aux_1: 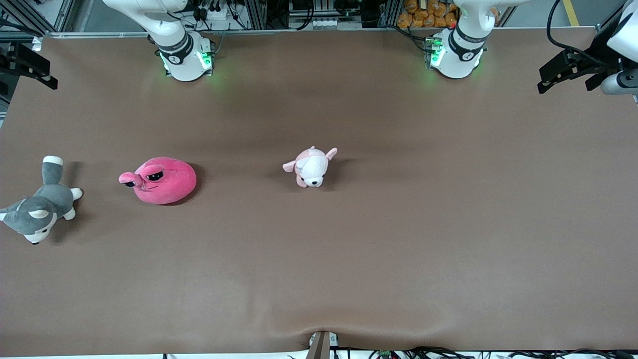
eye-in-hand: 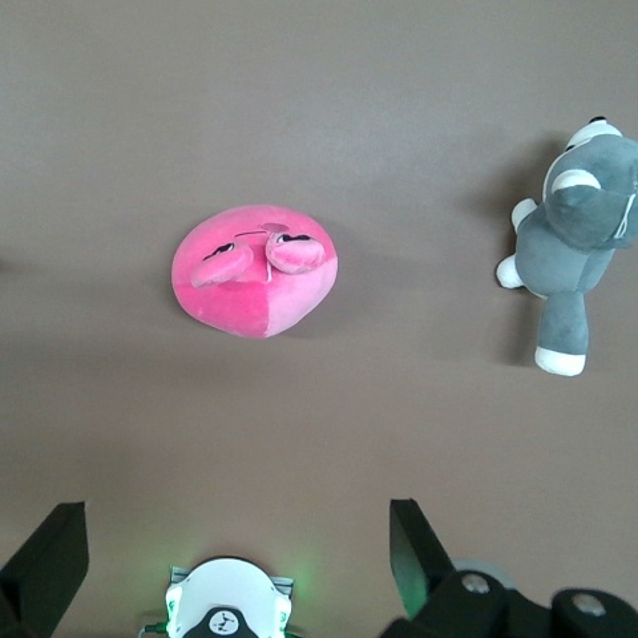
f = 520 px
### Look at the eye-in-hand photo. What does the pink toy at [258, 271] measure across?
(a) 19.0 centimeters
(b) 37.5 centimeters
a

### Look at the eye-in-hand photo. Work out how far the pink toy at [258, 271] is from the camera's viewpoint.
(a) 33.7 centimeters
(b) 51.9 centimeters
b

